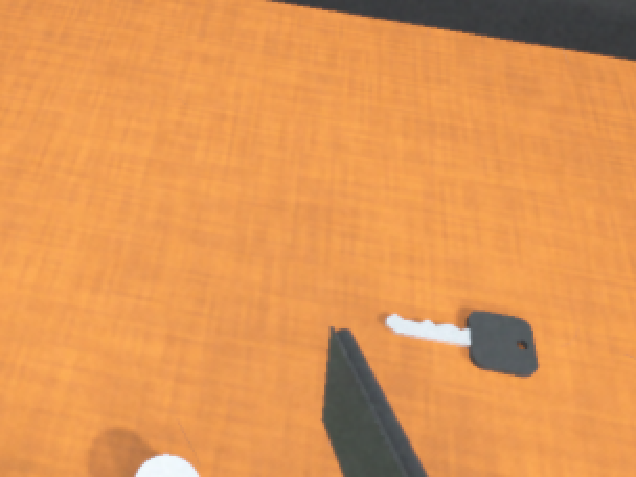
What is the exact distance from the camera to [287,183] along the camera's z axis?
0.310 meters

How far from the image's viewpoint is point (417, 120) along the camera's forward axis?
350 mm

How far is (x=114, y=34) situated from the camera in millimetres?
342

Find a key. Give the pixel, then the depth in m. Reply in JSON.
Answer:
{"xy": [482, 339], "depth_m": 0.283}

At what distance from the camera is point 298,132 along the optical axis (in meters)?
0.329

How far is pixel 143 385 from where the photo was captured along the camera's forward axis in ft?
0.794

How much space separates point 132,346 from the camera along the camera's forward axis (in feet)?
0.818

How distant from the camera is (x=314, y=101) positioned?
343 mm

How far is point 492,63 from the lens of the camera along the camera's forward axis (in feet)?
1.266
